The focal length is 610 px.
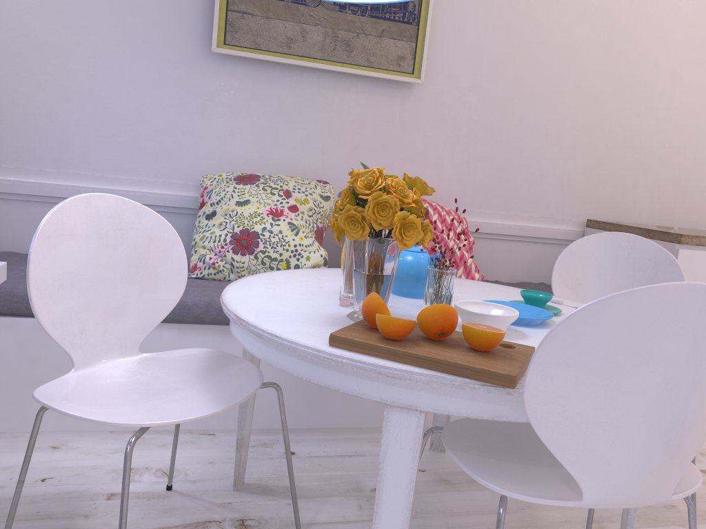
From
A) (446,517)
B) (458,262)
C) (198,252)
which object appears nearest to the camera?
(446,517)

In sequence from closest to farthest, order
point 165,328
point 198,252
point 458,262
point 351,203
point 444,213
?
point 351,203
point 165,328
point 198,252
point 458,262
point 444,213

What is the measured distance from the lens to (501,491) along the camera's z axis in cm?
105

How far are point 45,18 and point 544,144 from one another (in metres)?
2.36

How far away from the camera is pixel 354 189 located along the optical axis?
4.21 feet

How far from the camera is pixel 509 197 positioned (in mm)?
3154

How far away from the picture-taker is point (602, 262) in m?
2.23

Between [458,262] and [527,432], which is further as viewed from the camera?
[458,262]

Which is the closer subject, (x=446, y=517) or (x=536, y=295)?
(x=536, y=295)

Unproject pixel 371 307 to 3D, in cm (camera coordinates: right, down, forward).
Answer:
(4, 8, 119)

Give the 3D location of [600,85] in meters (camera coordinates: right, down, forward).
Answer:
(1.29, -0.93, 3.18)

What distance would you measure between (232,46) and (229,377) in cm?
168

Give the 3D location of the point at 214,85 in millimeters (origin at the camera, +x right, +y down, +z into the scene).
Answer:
(-609, -788, 2682)

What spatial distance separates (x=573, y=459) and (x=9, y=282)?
181cm

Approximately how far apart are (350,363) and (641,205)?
2.84m

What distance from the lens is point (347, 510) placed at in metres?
1.75

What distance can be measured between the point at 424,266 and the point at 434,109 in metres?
1.52

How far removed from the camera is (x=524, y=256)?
10.6 feet

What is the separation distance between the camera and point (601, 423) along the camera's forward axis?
3.22 feet

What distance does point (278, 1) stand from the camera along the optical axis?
8.64 feet

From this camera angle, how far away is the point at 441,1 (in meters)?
2.89

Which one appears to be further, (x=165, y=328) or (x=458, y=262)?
(x=458, y=262)

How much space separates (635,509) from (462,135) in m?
1.97
